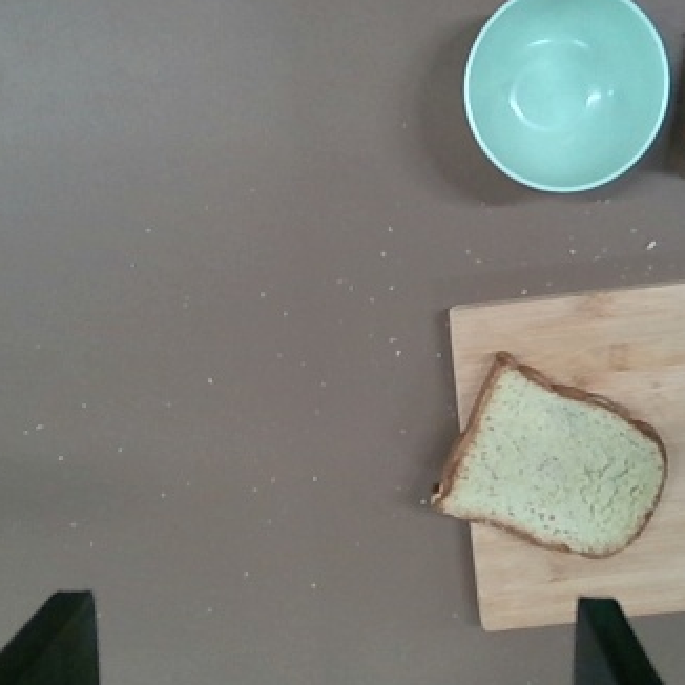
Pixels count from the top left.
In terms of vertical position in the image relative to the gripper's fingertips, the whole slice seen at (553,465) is further up.
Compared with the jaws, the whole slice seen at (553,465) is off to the right.
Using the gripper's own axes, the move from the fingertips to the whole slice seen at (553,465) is 4.6 inches right, 3.2 inches down and 14.6 inches forward.
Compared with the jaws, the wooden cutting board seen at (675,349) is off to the right.
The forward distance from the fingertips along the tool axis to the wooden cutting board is 15.0 inches.
